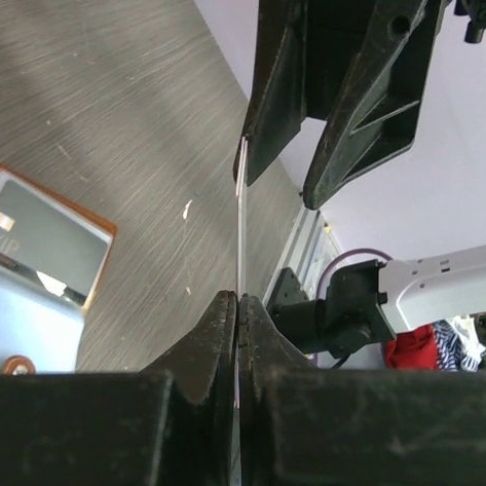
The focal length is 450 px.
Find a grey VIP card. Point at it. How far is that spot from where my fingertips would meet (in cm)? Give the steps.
Where the fingertips would meet: at (234, 302), depth ≈ 14.9 cm
Grey VIP card: at (44, 241), depth ≈ 30.0 cm
Ahead = object depth - fingertip depth = 30.0 - 14.9 = 15.1 cm
Right of the fingertips ≈ -13.1 cm
Down from the fingertips ≈ -2.3 cm
Straight-line distance = √(ahead² + right² + down²) = √(15.1² + (-13.1)² + (-2.3)²) = 20.1 cm
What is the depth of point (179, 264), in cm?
44.0
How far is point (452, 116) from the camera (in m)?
0.641
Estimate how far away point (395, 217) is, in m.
0.765
